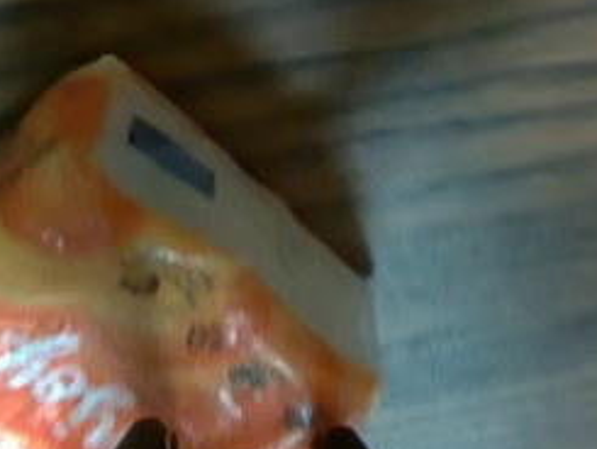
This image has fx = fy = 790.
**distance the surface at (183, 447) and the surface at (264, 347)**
0.016 metres

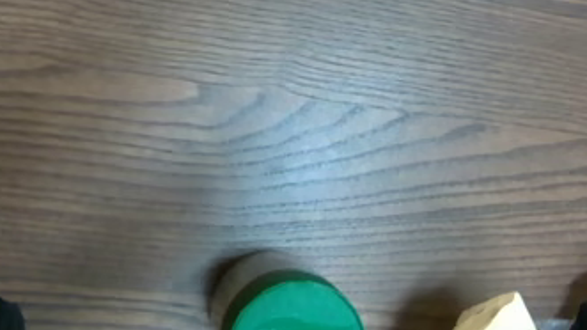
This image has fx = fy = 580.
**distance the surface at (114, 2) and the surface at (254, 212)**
0.148 metres

